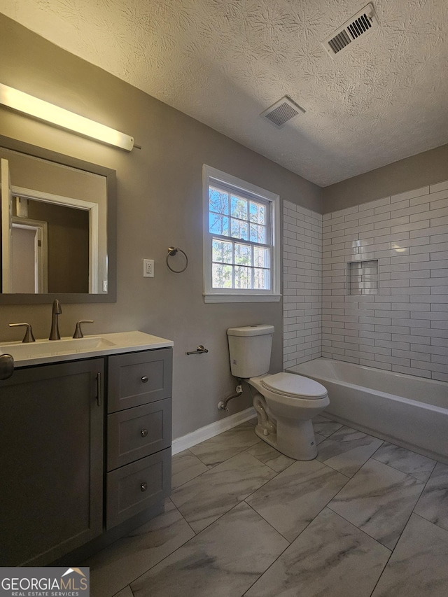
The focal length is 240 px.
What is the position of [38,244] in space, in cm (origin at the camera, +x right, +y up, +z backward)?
(-97, 28, -123)

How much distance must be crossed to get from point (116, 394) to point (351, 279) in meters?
2.74

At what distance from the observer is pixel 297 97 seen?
1614mm

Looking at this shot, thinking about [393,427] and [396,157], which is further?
[396,157]

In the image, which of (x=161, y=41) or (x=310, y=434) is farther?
(x=310, y=434)

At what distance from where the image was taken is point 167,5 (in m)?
1.10

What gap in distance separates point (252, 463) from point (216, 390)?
0.56m

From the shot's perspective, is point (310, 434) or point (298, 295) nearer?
point (310, 434)

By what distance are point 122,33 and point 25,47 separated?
49 cm

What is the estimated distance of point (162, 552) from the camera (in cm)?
104

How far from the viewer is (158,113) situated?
163 centimetres

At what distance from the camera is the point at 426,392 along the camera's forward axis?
215 cm

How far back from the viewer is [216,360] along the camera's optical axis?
195 cm

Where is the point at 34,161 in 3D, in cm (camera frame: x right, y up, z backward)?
(-97, 70, -121)

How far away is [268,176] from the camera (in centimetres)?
236

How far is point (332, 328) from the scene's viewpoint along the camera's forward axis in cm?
294

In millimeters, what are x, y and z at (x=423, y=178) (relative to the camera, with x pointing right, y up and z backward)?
(1909, 1150, -2248)

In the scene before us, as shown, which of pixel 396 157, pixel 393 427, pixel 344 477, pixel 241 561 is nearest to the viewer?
pixel 241 561

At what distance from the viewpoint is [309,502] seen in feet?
4.28

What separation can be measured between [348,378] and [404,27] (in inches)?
110

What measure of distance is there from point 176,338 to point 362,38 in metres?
2.03

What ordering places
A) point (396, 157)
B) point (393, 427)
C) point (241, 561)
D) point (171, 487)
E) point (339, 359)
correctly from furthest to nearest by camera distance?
point (339, 359)
point (396, 157)
point (393, 427)
point (171, 487)
point (241, 561)

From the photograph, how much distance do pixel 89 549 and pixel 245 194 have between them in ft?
8.26
